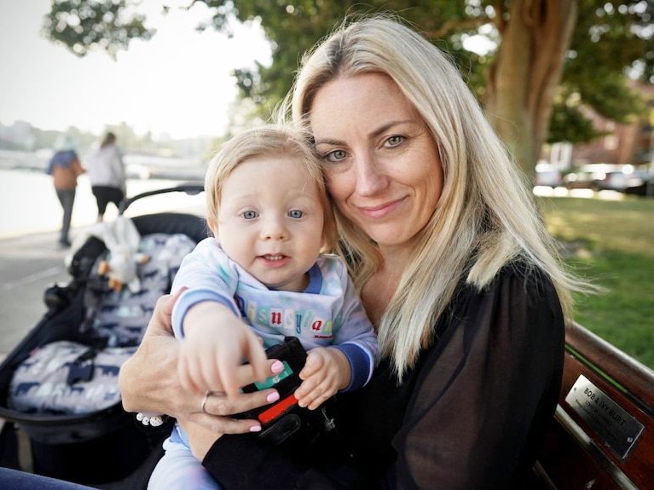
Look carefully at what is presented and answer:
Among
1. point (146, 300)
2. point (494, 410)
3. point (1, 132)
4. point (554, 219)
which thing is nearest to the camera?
point (494, 410)

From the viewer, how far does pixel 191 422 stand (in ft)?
4.91

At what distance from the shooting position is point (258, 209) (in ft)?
5.07

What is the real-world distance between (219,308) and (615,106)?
824 inches

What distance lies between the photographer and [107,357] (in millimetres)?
2962

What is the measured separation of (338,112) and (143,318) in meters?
2.39

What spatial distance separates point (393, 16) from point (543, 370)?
5.33 feet

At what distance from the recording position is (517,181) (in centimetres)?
162

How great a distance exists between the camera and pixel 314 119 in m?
1.77

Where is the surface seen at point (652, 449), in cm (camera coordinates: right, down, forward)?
(81, 51, 123)

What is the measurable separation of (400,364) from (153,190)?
8.74 ft

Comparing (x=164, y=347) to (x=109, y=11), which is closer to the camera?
(x=164, y=347)

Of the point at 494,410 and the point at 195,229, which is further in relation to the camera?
the point at 195,229

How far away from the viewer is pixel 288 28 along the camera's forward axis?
25.1 ft

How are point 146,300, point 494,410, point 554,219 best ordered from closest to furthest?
point 494,410
point 146,300
point 554,219

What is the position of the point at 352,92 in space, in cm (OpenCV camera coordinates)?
(8, -49, 161)

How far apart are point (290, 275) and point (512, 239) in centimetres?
67

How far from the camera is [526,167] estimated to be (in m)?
6.50

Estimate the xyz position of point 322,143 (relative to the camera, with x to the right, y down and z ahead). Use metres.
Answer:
(-0.01, -0.35, 1.70)

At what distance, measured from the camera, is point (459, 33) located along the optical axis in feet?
35.2

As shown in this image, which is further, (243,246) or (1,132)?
(1,132)

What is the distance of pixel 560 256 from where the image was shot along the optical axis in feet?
5.28

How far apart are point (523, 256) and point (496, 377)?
363mm
